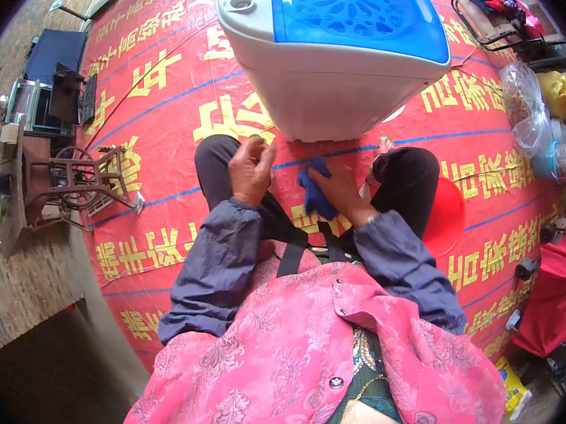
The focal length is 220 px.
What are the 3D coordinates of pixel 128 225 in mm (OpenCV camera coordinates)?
(-930, 81, 1073)

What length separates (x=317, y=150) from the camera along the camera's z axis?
98.9 centimetres

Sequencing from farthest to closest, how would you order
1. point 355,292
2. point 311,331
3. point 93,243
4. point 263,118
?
point 93,243
point 263,118
point 355,292
point 311,331

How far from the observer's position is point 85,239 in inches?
45.15

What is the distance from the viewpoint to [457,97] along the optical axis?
32.23 inches

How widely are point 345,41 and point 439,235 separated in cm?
74.9

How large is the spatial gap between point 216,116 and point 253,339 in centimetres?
100.2

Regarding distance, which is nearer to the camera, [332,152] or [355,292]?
[355,292]

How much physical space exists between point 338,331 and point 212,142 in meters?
0.45

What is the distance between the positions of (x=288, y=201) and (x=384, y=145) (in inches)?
19.68

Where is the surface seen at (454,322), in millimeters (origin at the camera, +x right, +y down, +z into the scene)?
(217, 139, 185)

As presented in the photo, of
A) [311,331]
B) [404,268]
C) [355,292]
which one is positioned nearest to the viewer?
[311,331]

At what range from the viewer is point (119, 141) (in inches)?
40.37

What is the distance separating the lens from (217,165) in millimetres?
453

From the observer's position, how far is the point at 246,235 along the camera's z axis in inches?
13.22

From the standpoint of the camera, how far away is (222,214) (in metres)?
0.33

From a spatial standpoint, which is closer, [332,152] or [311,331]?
[311,331]

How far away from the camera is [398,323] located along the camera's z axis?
0.639 ft

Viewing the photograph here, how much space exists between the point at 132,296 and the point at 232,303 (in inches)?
52.75

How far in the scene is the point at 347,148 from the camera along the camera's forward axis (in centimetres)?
95.4

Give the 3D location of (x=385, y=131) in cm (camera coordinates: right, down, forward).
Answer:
(47.8, -37.9, 89.3)

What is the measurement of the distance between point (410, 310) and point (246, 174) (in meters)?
0.30

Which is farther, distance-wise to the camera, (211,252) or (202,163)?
(202,163)
